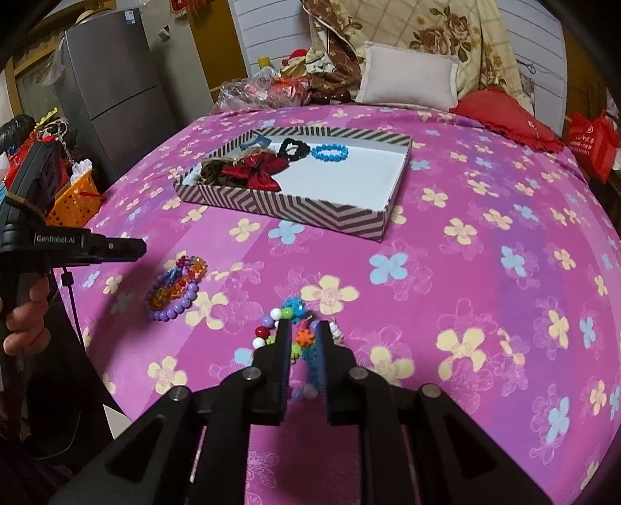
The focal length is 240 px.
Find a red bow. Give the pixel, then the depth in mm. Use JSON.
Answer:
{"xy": [256, 169], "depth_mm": 310}

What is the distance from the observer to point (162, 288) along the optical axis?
0.728 ft

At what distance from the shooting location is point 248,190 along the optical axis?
0.257 m

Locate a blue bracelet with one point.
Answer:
[329,152]

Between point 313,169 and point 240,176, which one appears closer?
point 240,176

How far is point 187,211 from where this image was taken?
337mm

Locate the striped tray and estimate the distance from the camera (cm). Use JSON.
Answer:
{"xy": [295, 208], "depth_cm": 24.4}

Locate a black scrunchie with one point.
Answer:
[295, 148]

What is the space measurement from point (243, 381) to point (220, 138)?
698 millimetres

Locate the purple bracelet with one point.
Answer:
(171, 313)

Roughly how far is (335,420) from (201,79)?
186.1 centimetres

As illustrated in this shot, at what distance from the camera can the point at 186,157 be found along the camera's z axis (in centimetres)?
54.6

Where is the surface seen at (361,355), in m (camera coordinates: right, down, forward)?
(0.044, 0.063, 0.156)

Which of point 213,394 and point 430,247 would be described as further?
point 430,247

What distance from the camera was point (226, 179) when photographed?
0.332 m

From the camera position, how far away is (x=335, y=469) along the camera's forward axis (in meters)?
0.107

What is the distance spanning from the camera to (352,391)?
0.235 ft

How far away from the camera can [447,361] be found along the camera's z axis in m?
0.137

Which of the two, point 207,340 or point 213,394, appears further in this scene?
point 207,340

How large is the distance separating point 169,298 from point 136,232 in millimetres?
207

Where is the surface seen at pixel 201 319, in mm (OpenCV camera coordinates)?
(-89, 49, 200)

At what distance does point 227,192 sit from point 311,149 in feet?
0.611
